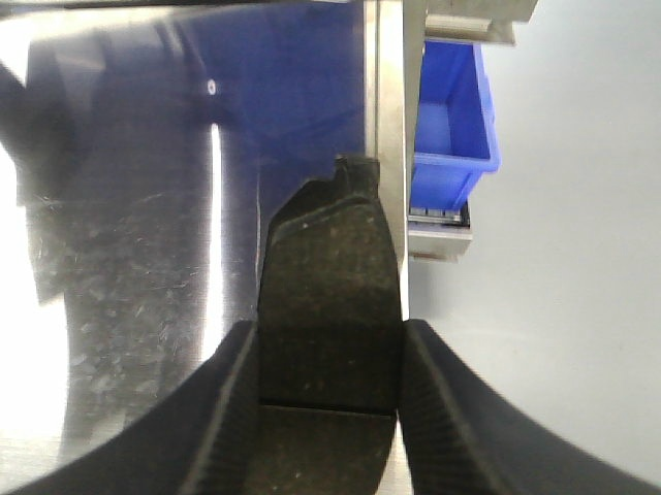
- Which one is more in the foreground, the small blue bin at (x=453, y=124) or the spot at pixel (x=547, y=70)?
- the small blue bin at (x=453, y=124)
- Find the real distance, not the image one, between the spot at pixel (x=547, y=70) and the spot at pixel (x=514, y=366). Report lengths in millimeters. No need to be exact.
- 919 millimetres
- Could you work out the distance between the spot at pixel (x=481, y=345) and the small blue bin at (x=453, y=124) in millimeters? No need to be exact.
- 497 millimetres
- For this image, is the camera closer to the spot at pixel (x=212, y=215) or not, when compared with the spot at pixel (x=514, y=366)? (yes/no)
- yes
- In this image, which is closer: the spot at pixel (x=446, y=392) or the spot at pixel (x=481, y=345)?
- the spot at pixel (x=446, y=392)
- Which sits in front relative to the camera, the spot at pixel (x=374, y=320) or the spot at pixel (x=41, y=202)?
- the spot at pixel (x=374, y=320)
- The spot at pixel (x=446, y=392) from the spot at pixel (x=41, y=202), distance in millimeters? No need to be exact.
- 381 millimetres
